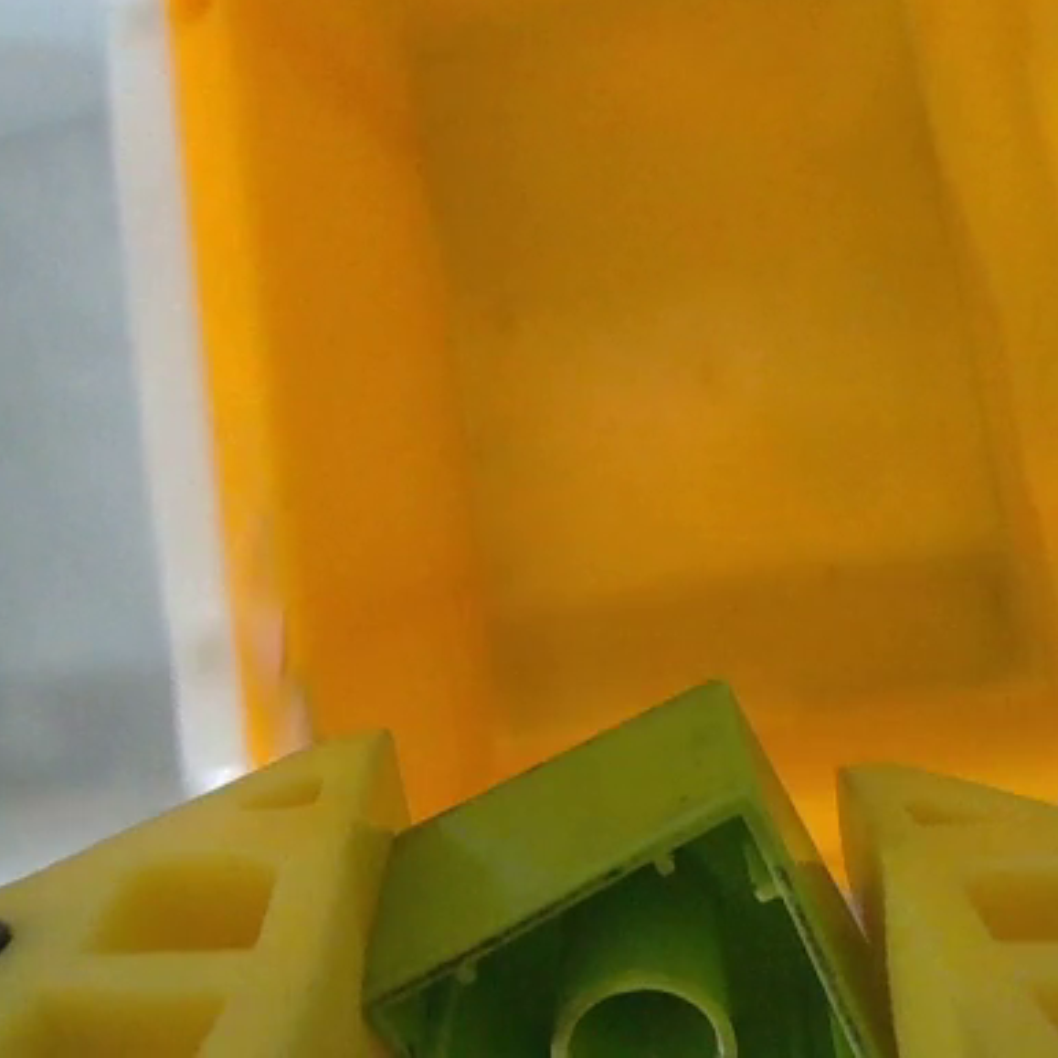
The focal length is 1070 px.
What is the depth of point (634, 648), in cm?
20.5
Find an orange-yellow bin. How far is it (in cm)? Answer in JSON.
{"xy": [683, 283], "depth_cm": 20.8}
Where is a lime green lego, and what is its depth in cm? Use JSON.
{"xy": [634, 900], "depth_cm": 8.0}
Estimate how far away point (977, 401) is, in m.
0.197
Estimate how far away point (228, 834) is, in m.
0.075
